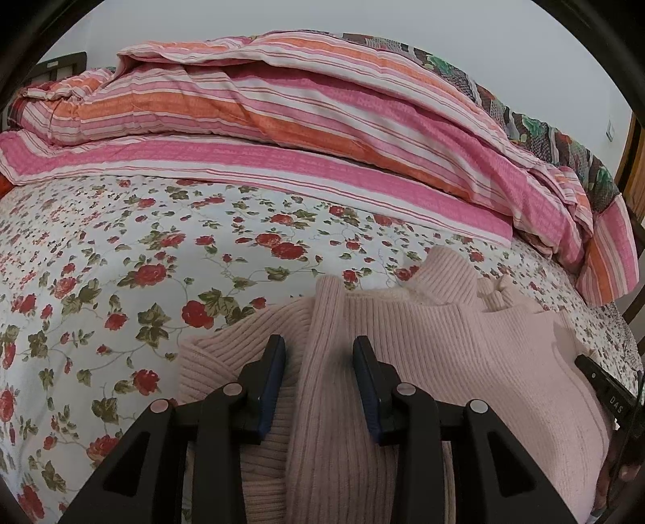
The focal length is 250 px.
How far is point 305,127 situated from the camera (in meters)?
0.280

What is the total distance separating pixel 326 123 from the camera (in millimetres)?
275

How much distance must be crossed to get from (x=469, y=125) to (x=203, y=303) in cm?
39.6

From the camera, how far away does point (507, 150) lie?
0.279 m

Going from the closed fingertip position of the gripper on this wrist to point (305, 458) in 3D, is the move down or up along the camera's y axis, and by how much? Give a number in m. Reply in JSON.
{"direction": "down", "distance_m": 0.031}

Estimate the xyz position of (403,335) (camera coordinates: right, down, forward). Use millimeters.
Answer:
(47, 31, 130)

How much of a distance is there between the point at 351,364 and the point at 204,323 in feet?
0.256

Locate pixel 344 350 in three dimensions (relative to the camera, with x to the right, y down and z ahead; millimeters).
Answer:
(12, 33, 112)

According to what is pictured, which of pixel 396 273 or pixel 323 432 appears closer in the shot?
pixel 323 432

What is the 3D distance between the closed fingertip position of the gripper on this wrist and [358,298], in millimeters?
36

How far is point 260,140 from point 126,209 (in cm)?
20.9

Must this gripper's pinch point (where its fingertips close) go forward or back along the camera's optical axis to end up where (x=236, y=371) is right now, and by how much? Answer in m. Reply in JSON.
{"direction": "back", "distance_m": 0.030}

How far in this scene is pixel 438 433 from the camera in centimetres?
5.3

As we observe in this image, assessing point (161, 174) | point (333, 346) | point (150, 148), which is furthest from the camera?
point (150, 148)

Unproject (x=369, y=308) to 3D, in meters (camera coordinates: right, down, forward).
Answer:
(0.028, 0.016, 0.138)

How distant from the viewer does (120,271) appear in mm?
126

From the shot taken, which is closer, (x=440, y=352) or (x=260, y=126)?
(x=440, y=352)

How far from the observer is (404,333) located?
13.1 centimetres

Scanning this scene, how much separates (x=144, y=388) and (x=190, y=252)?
0.327ft

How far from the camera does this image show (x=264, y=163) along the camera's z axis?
0.910ft

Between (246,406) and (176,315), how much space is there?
0.245 feet

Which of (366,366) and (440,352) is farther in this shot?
(440,352)

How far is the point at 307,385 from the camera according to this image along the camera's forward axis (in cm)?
9.4

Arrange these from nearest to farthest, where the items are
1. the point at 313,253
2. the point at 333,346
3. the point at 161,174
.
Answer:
the point at 333,346
the point at 313,253
the point at 161,174

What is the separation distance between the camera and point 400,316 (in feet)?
0.452

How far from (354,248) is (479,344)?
12.8 centimetres

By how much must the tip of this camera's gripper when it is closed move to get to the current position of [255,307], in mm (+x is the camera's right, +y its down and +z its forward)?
(-36, -19, 7)
